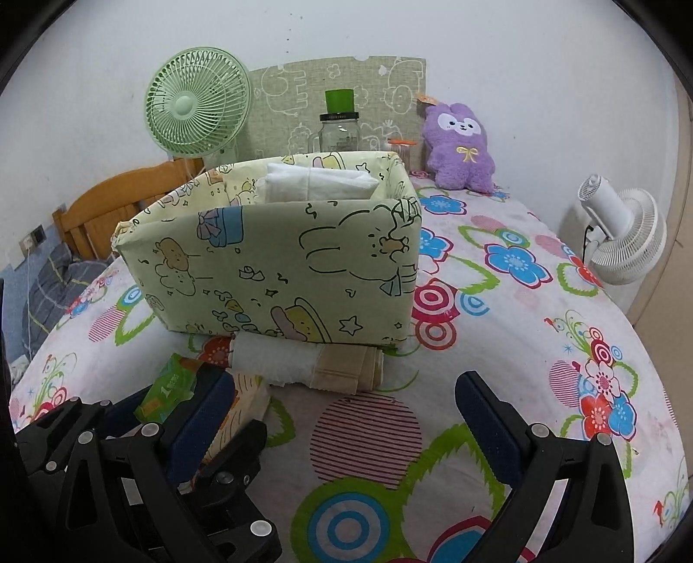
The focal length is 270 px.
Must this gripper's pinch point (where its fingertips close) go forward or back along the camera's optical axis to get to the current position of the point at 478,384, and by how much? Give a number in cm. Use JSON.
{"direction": "back", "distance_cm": 3.7}

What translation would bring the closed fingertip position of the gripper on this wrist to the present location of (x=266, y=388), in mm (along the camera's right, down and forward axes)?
(-44, 14, 6)

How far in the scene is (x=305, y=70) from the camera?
42.8 cm

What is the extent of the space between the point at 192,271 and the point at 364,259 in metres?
0.100

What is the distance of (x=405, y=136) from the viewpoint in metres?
0.513

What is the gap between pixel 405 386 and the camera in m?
0.148

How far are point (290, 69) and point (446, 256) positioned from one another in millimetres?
544

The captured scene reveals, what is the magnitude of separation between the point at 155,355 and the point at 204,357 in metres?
0.053

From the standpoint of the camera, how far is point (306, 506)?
0.317 feet

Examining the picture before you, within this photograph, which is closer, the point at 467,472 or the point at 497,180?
the point at 467,472

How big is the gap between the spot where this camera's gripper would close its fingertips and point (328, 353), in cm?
2.9

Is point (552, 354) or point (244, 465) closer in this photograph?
point (244, 465)

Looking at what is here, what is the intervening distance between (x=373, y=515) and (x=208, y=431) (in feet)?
0.269

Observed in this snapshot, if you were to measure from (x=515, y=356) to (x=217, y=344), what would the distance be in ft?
0.702

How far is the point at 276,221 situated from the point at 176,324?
12.9 cm

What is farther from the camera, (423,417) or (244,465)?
(423,417)

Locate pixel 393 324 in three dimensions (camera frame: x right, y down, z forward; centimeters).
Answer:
(2.8, 1.6, 15.1)

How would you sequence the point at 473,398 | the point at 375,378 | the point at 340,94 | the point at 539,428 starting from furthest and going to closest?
the point at 340,94 > the point at 375,378 > the point at 473,398 > the point at 539,428

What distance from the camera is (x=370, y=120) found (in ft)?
1.634

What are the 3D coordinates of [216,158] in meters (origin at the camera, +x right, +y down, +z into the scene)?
(-0.329, -0.357, 0.564)

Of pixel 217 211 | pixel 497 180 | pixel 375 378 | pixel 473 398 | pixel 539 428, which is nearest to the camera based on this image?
pixel 539 428

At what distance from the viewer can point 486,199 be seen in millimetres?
397

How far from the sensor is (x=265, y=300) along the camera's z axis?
149 mm

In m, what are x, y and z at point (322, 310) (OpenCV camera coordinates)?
(-0.012, 0.008, 0.149)

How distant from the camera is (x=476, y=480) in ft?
0.318

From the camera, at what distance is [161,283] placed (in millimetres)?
146

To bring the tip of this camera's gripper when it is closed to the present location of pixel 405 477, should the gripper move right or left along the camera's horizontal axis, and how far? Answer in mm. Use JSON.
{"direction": "right", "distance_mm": 28}
